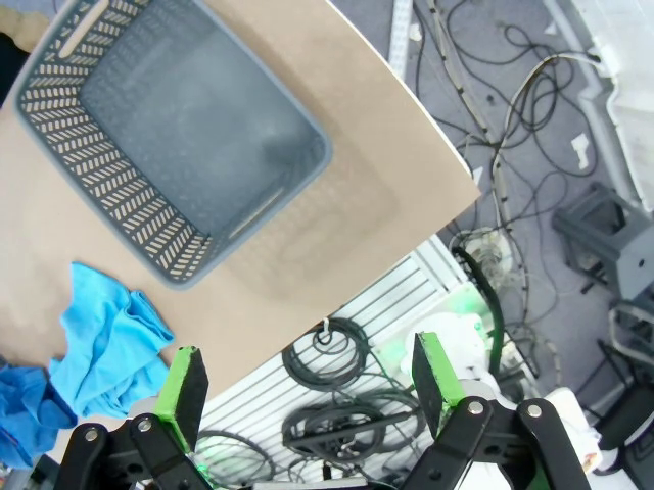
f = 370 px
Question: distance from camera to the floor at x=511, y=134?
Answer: 1.247 meters

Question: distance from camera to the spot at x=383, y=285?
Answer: 0.668 meters

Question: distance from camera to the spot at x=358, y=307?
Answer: 0.686 meters

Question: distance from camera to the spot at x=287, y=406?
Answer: 0.790 meters

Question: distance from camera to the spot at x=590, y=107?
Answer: 1.191 meters

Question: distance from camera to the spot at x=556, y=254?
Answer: 1.452 meters

